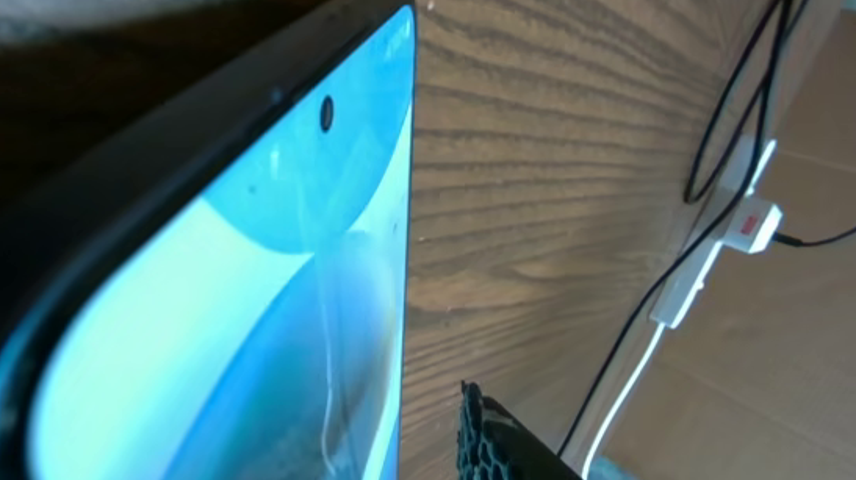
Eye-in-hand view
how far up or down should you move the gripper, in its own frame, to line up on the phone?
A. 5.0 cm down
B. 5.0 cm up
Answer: B
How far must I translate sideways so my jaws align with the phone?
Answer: 1.3 cm left
